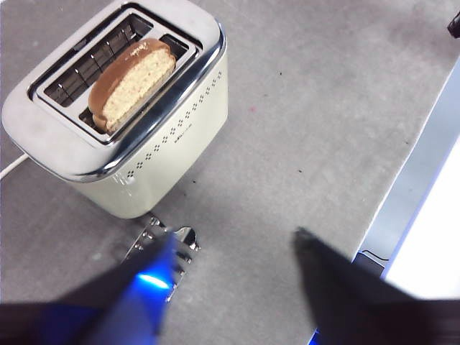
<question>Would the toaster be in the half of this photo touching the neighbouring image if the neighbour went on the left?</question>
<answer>Yes</answer>
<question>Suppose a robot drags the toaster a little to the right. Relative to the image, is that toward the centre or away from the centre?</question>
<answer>Toward the centre</answer>
